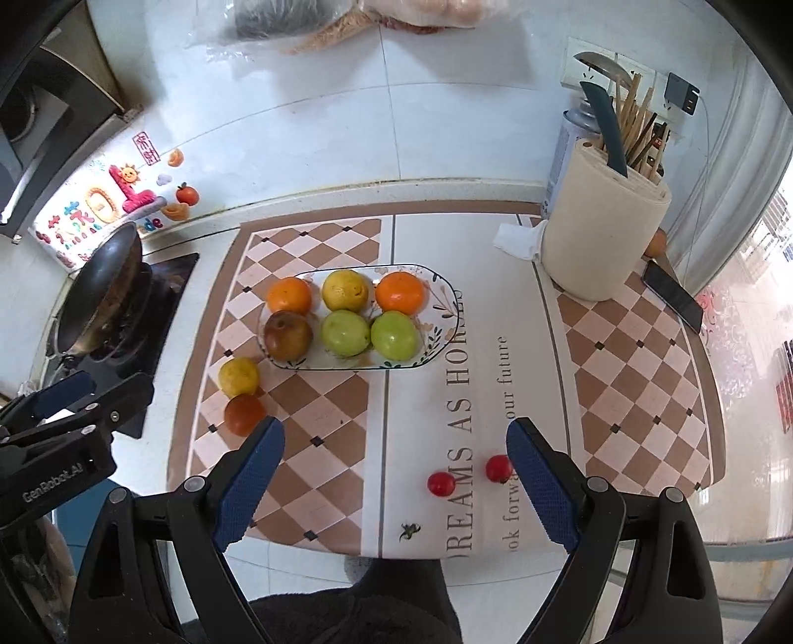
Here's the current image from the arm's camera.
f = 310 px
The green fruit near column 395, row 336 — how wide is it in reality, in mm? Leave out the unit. 54
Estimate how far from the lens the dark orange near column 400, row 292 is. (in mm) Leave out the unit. 379
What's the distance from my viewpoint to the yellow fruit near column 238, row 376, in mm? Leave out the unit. 355
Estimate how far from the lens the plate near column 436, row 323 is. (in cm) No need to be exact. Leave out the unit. 40
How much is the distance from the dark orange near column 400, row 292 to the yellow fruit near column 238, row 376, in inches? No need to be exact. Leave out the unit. 9
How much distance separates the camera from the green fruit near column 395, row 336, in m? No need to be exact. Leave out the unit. 0.35
